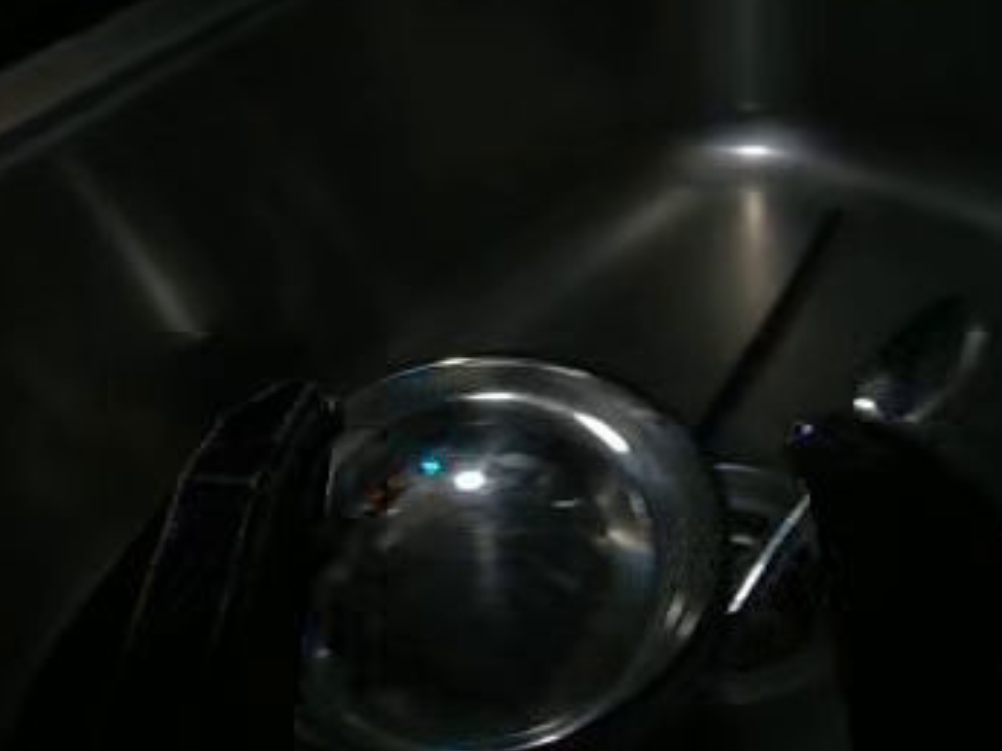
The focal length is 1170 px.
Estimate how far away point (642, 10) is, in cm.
54.1
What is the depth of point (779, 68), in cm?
56.1
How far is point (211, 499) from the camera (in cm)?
8.6
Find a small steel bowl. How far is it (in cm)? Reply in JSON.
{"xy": [528, 539], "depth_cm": 41.6}
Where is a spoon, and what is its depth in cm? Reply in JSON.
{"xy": [930, 356], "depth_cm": 44.2}
